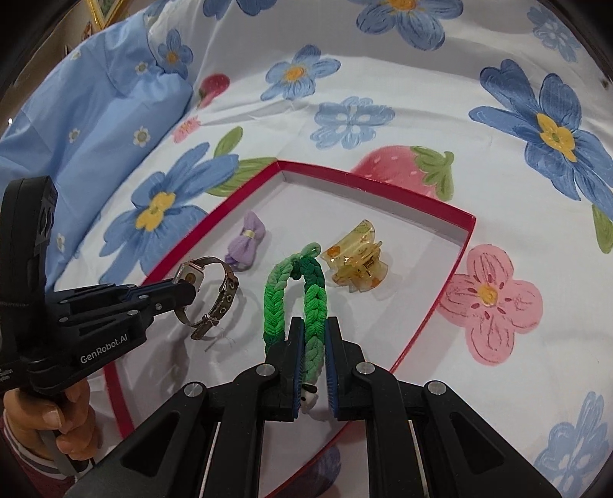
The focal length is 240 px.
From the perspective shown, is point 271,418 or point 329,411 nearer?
point 271,418

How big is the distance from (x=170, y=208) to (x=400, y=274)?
0.299 metres

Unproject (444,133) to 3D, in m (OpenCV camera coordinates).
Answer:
(0.145, -0.141, 0.198)

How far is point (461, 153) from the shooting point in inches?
7.08

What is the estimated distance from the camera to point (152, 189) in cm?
33.5

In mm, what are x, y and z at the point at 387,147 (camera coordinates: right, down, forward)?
(81, -123, 221)

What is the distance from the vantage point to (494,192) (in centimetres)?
15.2

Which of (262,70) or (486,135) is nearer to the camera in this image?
(486,135)

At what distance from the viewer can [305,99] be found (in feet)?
0.954

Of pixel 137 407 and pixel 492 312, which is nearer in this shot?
pixel 492 312

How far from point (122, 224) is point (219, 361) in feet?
1.097

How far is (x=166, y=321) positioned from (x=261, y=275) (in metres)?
0.104

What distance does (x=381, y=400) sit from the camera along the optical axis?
0.200 feet

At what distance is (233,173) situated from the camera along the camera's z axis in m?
0.274

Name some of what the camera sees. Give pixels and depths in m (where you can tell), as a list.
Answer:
- purple bow (247, 241): 0.194 m
- green braided bracelet (295, 291)

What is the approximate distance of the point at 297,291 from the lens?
17.2cm

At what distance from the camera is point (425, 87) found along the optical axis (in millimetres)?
234

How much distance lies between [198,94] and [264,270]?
55.0 cm
